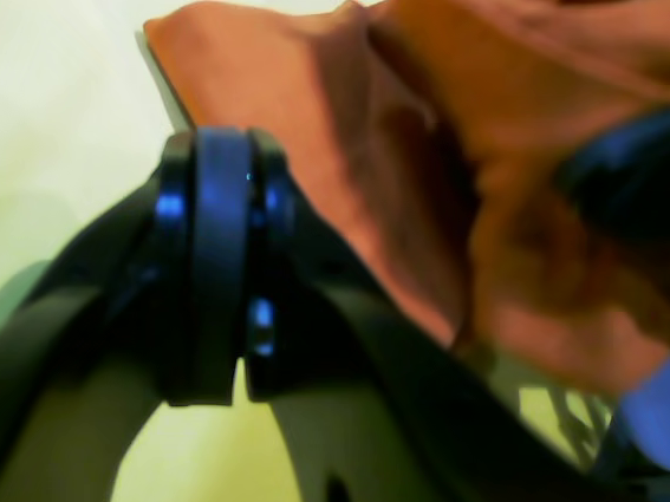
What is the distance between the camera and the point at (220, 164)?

3.9 in.

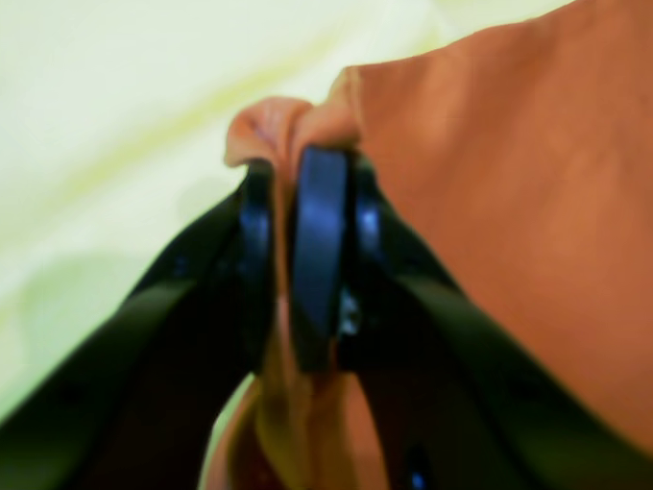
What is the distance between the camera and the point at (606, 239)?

7.5 in.

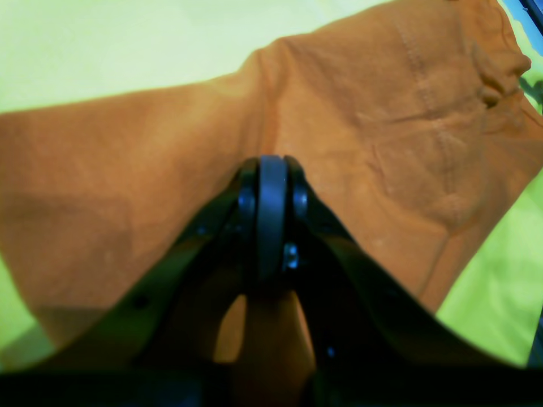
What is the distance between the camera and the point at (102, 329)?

2.2 in.

